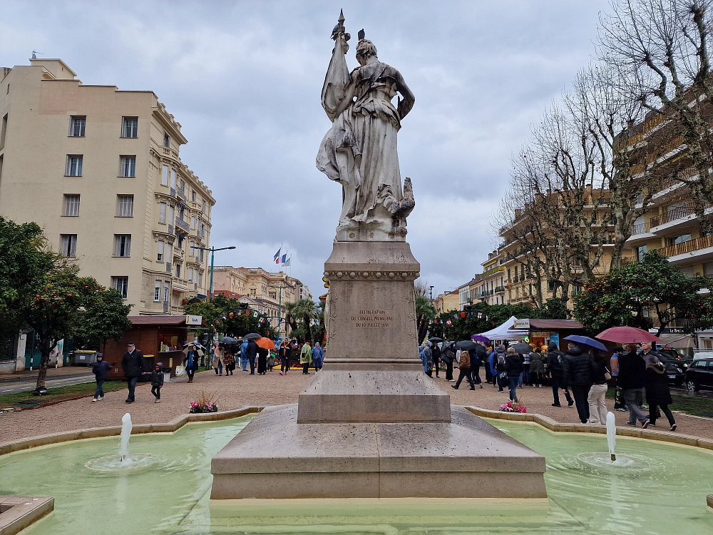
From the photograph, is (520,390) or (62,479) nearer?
(62,479)

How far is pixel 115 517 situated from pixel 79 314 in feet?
55.5

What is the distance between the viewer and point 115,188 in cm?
4141

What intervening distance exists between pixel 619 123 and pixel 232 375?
23.4 m

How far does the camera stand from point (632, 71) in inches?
735

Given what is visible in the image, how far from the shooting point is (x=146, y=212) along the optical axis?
41500 mm

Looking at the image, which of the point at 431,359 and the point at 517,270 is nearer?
the point at 431,359

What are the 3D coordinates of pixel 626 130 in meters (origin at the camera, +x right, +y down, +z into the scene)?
(12.44, -6.33, 23.20)

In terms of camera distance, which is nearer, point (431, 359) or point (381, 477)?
point (381, 477)

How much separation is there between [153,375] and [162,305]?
3052cm

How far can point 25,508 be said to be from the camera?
4.14m

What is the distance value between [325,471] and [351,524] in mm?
613

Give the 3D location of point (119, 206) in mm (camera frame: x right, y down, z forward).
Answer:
(-19606, -5041, 41625)

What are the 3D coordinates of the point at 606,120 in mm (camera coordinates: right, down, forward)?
(12087, -7087, 24344)

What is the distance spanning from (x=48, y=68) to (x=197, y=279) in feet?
80.1

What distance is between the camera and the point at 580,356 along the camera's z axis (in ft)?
35.7

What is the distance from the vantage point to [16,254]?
1389 cm

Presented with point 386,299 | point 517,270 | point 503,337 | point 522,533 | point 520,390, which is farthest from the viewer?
point 517,270

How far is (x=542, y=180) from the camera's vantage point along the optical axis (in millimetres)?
31984

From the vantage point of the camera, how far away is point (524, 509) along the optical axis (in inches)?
179

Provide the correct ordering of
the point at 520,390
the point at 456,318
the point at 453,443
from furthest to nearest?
the point at 456,318 → the point at 520,390 → the point at 453,443

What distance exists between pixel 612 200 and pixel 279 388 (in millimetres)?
17738

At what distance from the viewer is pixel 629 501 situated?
4941 millimetres
